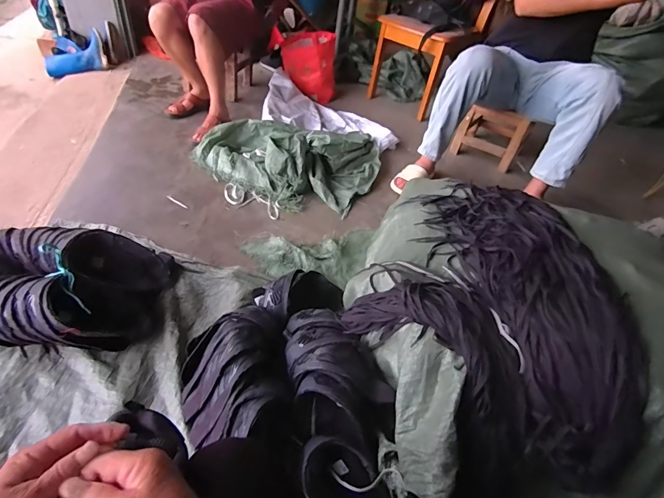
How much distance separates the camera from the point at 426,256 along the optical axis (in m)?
0.918

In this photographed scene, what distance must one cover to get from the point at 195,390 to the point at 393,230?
62.3 centimetres

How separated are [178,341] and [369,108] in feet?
6.330

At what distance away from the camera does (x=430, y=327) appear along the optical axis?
0.778m

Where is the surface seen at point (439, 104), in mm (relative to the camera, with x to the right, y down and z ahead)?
(408, -558, 1522)

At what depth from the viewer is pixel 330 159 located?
1.699 meters

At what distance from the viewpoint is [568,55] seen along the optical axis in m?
1.586

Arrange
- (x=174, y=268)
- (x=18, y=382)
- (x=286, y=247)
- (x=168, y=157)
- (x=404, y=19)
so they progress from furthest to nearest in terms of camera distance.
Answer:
1. (x=404, y=19)
2. (x=168, y=157)
3. (x=286, y=247)
4. (x=174, y=268)
5. (x=18, y=382)

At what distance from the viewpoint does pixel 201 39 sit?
1.619 m

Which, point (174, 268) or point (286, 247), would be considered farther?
point (286, 247)

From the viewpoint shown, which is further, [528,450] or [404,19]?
[404,19]

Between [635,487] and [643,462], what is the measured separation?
6.3 cm

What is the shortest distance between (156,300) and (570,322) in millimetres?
944

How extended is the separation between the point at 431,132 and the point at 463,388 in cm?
113.8

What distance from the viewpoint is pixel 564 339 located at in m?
0.709

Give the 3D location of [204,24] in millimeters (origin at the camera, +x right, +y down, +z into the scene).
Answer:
(-547, -958, 1615)

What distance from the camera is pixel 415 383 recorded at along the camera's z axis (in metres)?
0.749

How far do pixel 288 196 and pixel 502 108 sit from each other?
1.042 m

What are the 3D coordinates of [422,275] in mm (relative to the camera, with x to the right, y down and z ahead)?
(198, 59, 871)

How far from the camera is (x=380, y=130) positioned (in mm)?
2014

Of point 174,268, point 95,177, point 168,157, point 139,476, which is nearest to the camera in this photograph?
point 139,476

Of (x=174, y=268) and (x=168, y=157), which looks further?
(x=168, y=157)

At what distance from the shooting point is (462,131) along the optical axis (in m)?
1.973
